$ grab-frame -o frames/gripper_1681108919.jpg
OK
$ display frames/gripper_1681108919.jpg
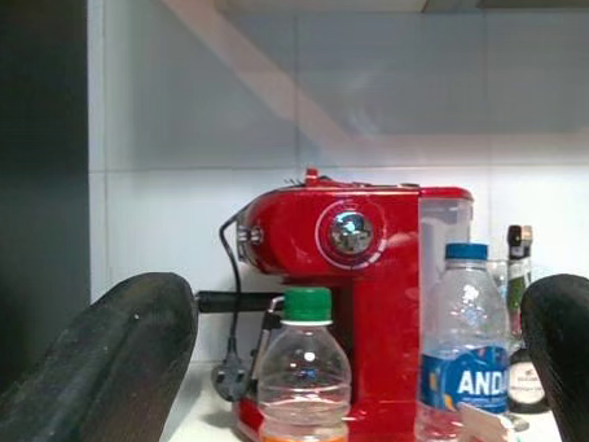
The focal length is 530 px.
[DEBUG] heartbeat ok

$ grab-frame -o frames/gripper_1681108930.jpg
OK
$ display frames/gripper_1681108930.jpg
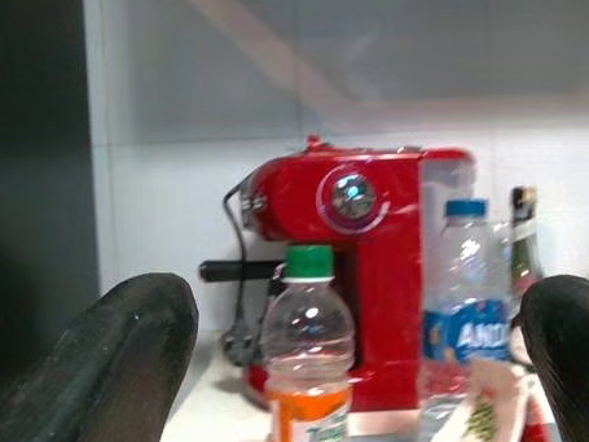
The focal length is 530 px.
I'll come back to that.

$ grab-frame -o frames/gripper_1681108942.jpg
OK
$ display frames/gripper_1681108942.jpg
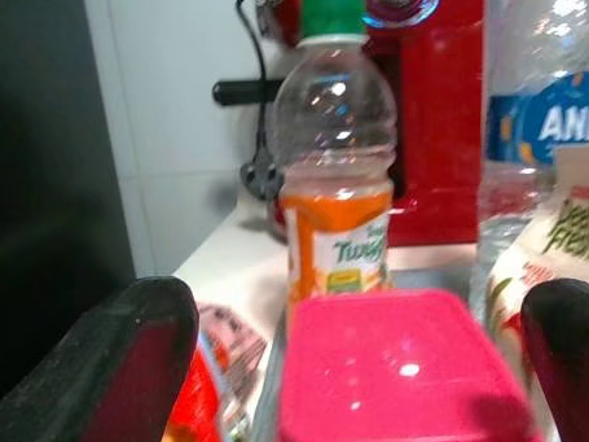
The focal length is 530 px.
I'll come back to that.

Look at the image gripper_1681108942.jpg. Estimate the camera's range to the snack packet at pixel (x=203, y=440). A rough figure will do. 155 mm.
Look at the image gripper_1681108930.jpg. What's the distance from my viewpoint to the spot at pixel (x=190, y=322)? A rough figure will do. 97 mm.
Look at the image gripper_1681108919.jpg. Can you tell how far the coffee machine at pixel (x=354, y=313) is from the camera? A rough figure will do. 551 mm.
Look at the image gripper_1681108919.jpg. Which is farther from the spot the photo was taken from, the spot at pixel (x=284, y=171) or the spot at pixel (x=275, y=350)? The spot at pixel (x=284, y=171).
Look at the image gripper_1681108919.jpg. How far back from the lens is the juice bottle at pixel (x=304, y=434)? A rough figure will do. 304 mm.
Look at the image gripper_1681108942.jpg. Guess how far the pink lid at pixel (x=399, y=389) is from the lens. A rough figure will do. 148 mm.
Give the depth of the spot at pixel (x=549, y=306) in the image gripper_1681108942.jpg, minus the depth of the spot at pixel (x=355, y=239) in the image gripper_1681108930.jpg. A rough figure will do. -465 mm.
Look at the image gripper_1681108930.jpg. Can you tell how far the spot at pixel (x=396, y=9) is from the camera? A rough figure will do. 812 mm.
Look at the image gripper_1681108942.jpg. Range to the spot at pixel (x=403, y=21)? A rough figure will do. 435 mm.
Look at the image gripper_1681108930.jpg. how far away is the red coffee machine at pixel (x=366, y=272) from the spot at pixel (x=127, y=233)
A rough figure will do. 398 mm.
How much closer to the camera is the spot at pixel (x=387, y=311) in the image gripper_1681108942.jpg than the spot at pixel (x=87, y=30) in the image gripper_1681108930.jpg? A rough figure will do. 595 mm.
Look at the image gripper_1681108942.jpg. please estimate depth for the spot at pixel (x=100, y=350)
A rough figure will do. 68 mm.
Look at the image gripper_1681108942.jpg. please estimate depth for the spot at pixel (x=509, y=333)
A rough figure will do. 231 mm.
